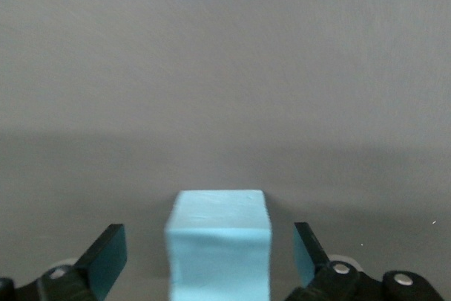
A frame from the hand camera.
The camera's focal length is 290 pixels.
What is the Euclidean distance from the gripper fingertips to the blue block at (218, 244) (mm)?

15

